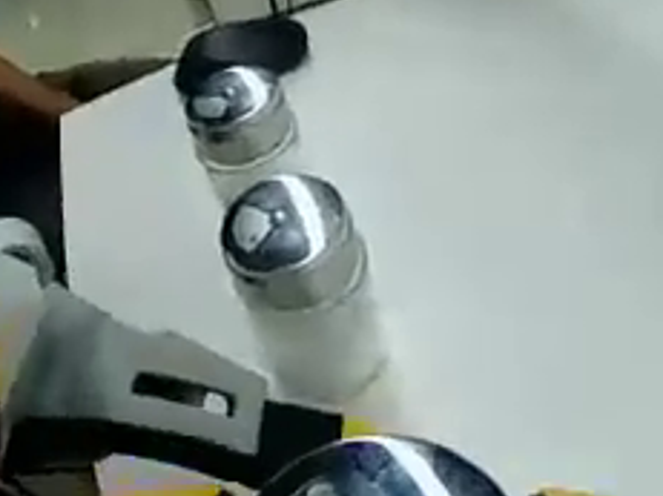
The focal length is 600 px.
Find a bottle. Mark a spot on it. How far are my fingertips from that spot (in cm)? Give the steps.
Where the fingertips would meet: at (431, 470), depth ≈ 12.8 cm
Bottle: at (294, 253), depth ≈ 18.8 cm
Ahead = object depth − fingertip depth = 18.8 − 12.8 = 6.0 cm
Right of the fingertips ≈ -3.8 cm
Down from the fingertips ≈ -4.6 cm
Straight-line distance = √(ahead² + right² + down²) = √(6.0² + (-3.8)² + (-4.6)²) = 8.5 cm
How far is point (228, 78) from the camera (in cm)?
25.7
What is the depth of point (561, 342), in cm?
25.0
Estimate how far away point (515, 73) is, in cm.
38.2
